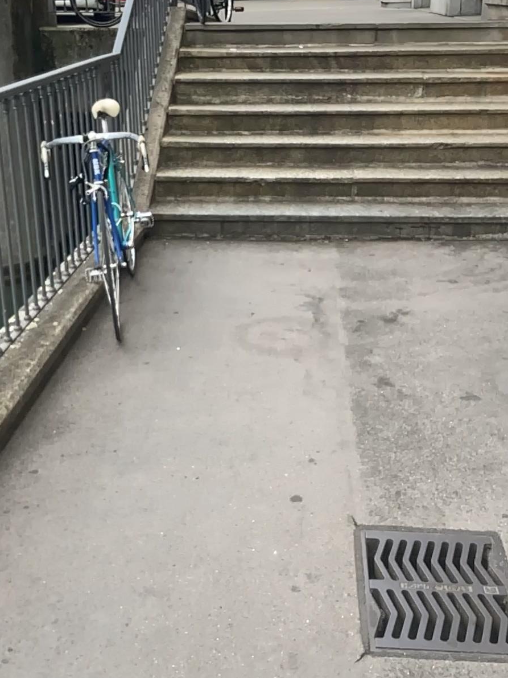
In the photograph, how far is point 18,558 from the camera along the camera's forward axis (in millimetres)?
2554

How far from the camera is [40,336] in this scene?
3.72m

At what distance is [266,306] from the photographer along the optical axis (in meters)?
4.55

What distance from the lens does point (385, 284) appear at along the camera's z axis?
4.85 meters

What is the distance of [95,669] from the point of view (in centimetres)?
215

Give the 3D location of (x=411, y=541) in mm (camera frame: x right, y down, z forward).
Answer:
(462, 595, 2687)

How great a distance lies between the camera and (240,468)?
9.96ft

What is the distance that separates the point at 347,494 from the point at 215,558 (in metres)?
0.54

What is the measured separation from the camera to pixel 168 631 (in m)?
2.28

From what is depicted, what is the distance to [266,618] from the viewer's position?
233 centimetres

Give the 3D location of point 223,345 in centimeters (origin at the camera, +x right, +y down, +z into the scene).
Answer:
(-14, 3, 407)

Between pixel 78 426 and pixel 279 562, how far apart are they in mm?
1095

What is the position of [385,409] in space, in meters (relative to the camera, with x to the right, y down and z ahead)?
(0.50, 0.27, 3.48)

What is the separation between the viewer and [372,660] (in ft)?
7.19
